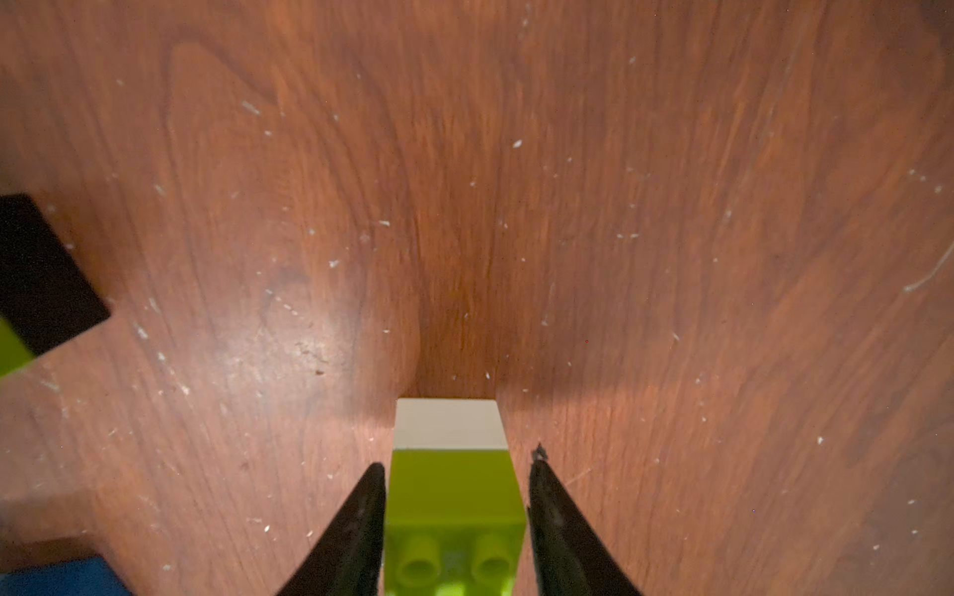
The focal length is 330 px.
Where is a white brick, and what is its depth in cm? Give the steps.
Position in the image: (448, 422)
Opposite edges: (395, 424), (502, 424)
Size in pixels = 502 − 395 = 107 px
Actual size ≈ 3.2 cm
Distance = focal length × actual size ÷ size in pixels = 330 × 3.2 ÷ 107 = 9.9 cm
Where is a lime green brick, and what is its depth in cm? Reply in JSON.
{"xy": [453, 484], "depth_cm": 8.0}
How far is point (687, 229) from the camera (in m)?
0.103
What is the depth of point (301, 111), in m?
0.084
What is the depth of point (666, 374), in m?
0.121
